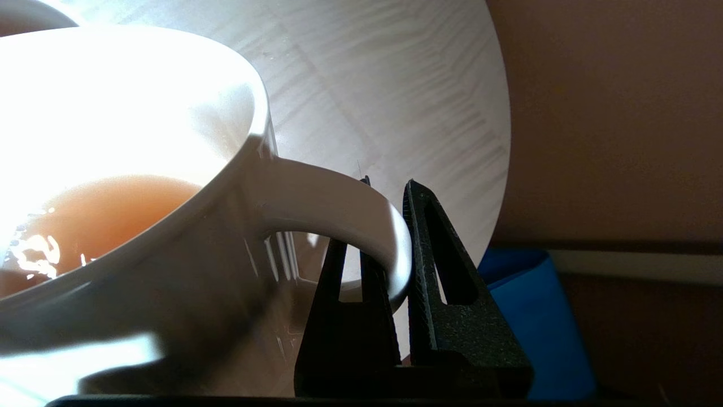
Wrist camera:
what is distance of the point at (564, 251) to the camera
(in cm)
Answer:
It's roughly 62.4 cm from the lens.
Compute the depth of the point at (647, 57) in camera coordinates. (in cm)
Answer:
It's about 38.2 cm away.
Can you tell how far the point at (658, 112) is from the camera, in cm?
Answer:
About 40.9 cm.
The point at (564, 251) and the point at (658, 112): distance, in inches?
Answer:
Approximately 11.3 in.
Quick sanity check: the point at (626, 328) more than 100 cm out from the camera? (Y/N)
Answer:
N
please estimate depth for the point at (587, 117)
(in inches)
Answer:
Approximately 18.5 in.
